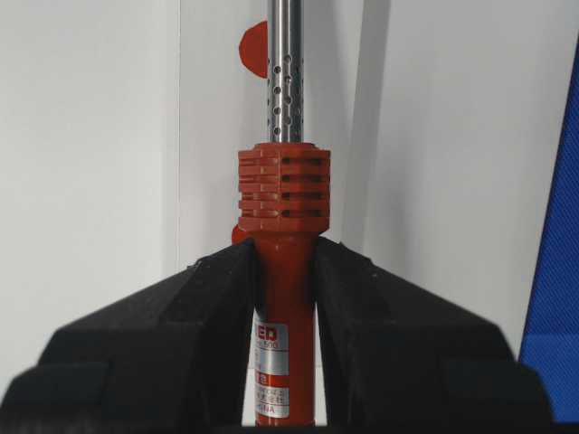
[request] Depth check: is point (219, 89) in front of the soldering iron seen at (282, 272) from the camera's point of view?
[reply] Nope.
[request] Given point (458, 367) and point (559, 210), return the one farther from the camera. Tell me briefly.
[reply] Point (559, 210), it's more distant.
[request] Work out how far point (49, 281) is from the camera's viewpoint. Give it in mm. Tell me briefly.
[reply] About 221 mm from the camera.
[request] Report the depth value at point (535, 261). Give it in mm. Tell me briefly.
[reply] Point (535, 261) sits about 245 mm away.
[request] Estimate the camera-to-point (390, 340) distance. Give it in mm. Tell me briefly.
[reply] Point (390, 340) sits about 79 mm away.
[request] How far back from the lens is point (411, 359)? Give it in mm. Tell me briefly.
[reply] Roughly 76 mm.
